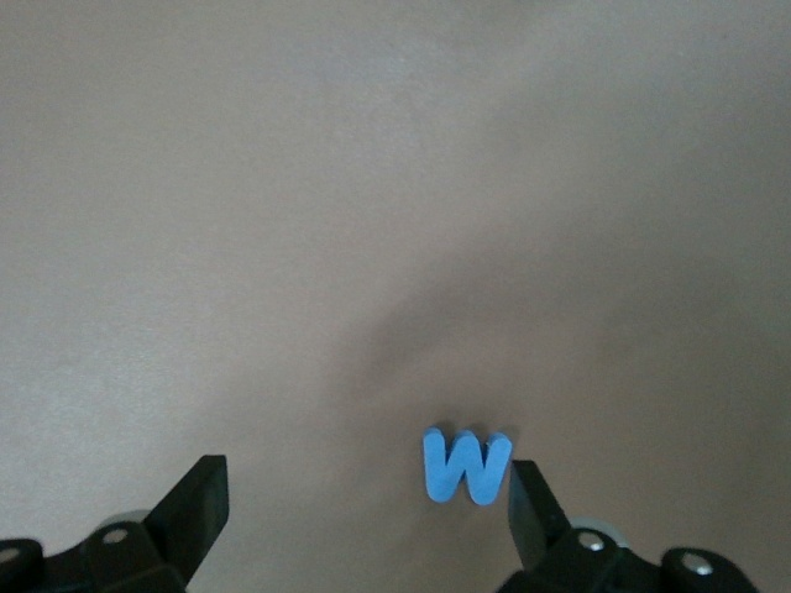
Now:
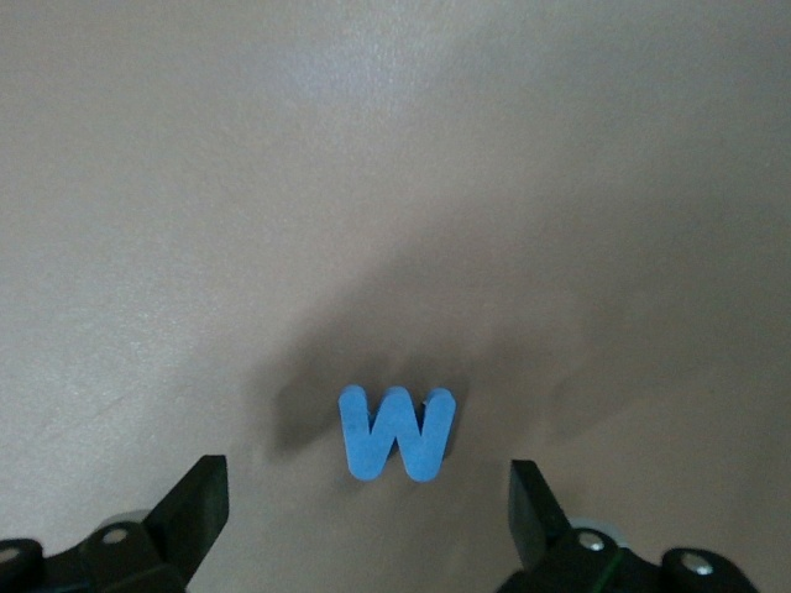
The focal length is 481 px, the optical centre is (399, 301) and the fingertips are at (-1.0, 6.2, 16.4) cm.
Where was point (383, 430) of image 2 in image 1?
[455, 464]
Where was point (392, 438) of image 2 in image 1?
[462, 470]
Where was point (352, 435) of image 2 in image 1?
[432, 467]
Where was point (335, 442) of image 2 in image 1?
[418, 473]
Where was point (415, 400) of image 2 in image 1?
[481, 441]
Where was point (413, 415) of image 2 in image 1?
[479, 453]
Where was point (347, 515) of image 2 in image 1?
[422, 531]
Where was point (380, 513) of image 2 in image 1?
[447, 529]
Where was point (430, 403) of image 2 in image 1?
[492, 444]
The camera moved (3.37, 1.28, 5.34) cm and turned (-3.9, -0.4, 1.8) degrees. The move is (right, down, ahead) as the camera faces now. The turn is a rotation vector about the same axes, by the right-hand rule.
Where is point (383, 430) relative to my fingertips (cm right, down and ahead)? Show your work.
Same point in image 1: (455, 464)
Lens distortion: small
Corrected for the turn = (455, 464) rotated by (3.9, 0.4, -1.8) degrees = (462, 427)
Disparity in x = 462 - 383 = 79 px
Pixels from centre = 462 - 399 = 63 px
Depth = (focal length · move right - pixels from centre · move ahead) / disparity = (481 · 3.37 - 63 · 5.34) / 79 = (1620.97 - 336.42) / 79 = 1284.55 / 79 = 16.3 cm
Right of the camera = (x - centre x) · depth / focal length = (383 - 399) · 16.3 / 481 = -0.5 cm
Down from the camera = (y - centre y) · depth / focal length = (430 - 301) · 16.3 / 481 = 4.4 cm
From the fingertips = (right, down, depth) - fingertips = (-0.5, 4.4, 16.3) - (-1.0, 6.2, 16.4) = (0.5, -1.8, -0.1) cm
Between the fingers? no
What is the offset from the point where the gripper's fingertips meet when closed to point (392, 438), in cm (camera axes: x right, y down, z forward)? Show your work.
Same point in image 1: (462, 470)
Lens distortion: small
Corrected for the turn = (462, 470) rotated by (3.9, 0.4, -1.8) degrees = (469, 432)
Disparity in x = 469 - 392 = 77 px
Pixels from centre = 469 - 399 = 70 px
Depth = (focal length · move right - pixels from centre · move ahead) / disparity = (481 · 3.37 - 70 · 5.34) / 77 = (1620.97 - 373.8) / 77 = 1247.17 / 77 = 16.2 cm
Right of the camera = (x - centre x) · depth / focal length = (392 - 399) · 16.2 / 481 = -0.2 cm
Down from the camera = (y - centre y) · depth / focal length = (438 - 301) · 16.2 / 481 = 4.6 cm
From the fingertips = (right, down, depth) - fingertips = (-0.2, 4.6, 16.2) - (-1.0, 6.2, 16.4) = (0.8, -1.6, -0.2) cm
Between the fingers? maybe
